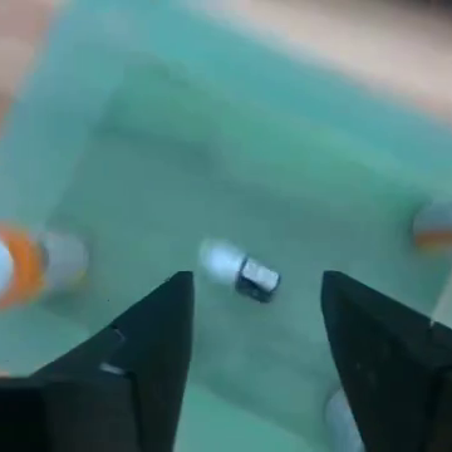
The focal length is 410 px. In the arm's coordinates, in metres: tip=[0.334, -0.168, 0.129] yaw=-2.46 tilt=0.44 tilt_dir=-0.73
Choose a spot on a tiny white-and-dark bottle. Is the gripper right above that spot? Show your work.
Tiny white-and-dark bottle: pixel (242, 269)
Going straight down, the gripper lands at: (263, 273)
Error right in the picture ≈ -0.012 m
Error up in the picture ≈ 0.002 m
Picture right, in the arm's axes = (cos(yaw), sin(yaw)) = (cos(-2.46), sin(-2.46)) = (-0.777, -0.630)
Picture up, in the arm's axes = (-sin(yaw), cos(yaw)) = (0.630, -0.777)
Move = error right * picture right + error up * picture up = -0.012 * (-0.777, -0.630) + 0.002 * (0.630, -0.777) = (0.011, 0.006) m
Goal = tip + move = (0.334, -0.168) + (0.011, 0.006) = (0.345, -0.162) m
Length of the move = sqrt(0.011^2 + 0.006^2) = 0.013 m
Lined up (within 0.02 m)? 0.013 < 0.02, so yes
